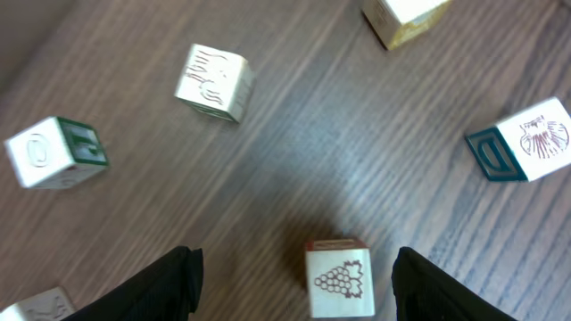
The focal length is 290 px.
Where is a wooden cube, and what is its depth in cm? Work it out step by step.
Position in the image: (337, 259)
Endpoints: (307, 280), (371, 277)
Size in the image = √((371 − 307)² + (280 − 277)²) = 64 px
True size ≈ 3.0 cm
Distance = focal length × true size / size in the image = 290 × 3.0 / 64 = 13.6 cm
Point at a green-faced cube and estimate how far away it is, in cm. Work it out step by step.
Position in the image: (56, 152)
Endpoints: (40, 121), (72, 185)
Size in the image = √((72 − 40)² + (185 − 121)²) = 72 px
True size ≈ 4.1 cm
Distance = focal length × true size / size in the image = 290 × 4.1 / 72 = 16.5 cm
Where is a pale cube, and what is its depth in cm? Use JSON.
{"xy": [48, 306], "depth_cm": 16.3}
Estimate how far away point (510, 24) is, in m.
0.167
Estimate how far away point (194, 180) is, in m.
0.176
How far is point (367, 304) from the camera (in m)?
0.133
